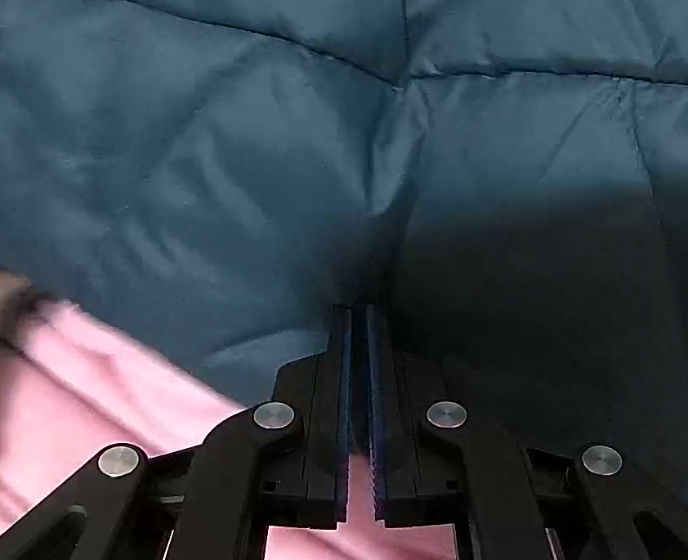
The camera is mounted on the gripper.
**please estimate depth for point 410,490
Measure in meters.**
0.076 meters

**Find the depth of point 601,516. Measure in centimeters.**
6.0 centimeters

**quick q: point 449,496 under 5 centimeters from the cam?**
no

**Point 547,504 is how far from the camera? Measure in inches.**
2.7 inches

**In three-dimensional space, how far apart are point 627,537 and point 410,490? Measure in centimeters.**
3.5 centimeters

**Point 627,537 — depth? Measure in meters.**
0.055 meters

